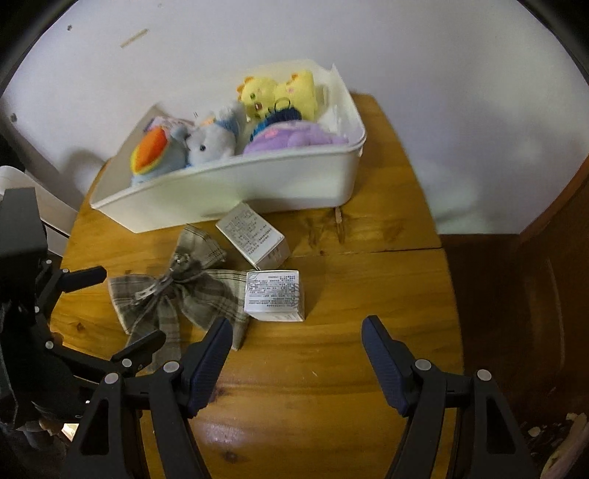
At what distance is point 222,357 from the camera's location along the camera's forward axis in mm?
93

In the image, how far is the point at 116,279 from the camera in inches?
6.64

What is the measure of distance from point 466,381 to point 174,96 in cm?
50.7

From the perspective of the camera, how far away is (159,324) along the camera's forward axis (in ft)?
0.584

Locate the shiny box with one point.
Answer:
(274, 295)

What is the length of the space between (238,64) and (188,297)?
1.205 feet

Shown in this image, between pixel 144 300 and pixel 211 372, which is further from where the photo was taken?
pixel 144 300

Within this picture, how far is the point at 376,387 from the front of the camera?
15.5cm

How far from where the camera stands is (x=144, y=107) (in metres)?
0.318

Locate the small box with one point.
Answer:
(252, 236)

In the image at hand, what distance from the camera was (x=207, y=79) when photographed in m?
0.294

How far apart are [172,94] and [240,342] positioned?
1.401 feet

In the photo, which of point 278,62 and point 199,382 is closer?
point 199,382

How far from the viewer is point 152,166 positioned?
0.196 meters

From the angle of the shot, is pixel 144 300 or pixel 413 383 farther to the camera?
pixel 144 300

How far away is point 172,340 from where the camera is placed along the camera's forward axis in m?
0.175

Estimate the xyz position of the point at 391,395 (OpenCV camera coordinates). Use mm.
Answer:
(36, 57, 70)

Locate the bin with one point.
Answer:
(236, 188)

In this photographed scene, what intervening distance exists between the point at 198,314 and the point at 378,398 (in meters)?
0.174

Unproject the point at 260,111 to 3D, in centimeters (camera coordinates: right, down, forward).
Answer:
(-5.5, -20.5, 28.7)

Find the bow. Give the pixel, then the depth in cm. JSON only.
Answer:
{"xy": [177, 299], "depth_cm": 19.5}
